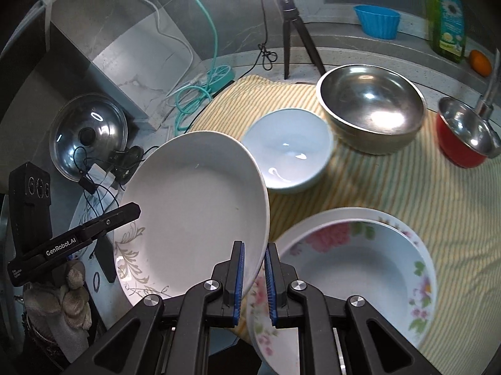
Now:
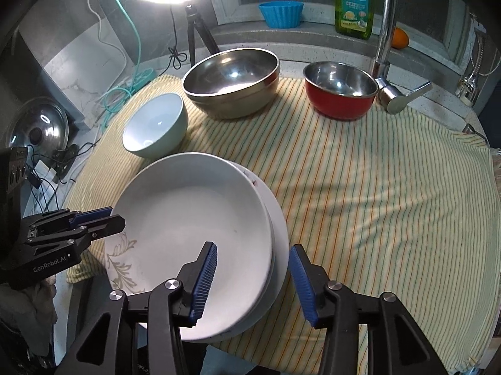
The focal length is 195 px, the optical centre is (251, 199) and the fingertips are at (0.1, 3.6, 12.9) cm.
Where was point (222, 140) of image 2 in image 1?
[366, 180]
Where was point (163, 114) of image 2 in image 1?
[289, 134]
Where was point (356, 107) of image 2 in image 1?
[479, 159]
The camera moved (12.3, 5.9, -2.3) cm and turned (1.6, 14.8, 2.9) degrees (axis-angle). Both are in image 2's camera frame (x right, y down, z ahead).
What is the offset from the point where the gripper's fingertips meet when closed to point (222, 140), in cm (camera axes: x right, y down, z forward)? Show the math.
In image 1: (366, 180)
Lens distortion: too large to triangulate
Depth by eye ~ 26.0 cm
Right of the camera ~ -4.0 cm
Down from the camera ~ -8.2 cm
From the fingertips = (right, down, depth) - fingertips = (-4.0, -8.2, 26.0) - (0.1, 3.6, 12.9) = (-4.1, -11.8, 13.1) cm
Would closing now pinch that exact spot? no
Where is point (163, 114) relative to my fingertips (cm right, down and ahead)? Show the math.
In image 1: (289, 134)
Lens distortion: too large to triangulate
Depth by eye ~ 26.5 cm
Right of the camera ~ -14.0 cm
Down from the camera ~ -13.5 cm
From the fingertips = (right, down, depth) - fingertips = (-14.0, -13.5, 26.5) - (0.1, 3.6, 12.9) = (-14.1, -17.1, 13.6) cm
Would closing now pinch that exact spot? no
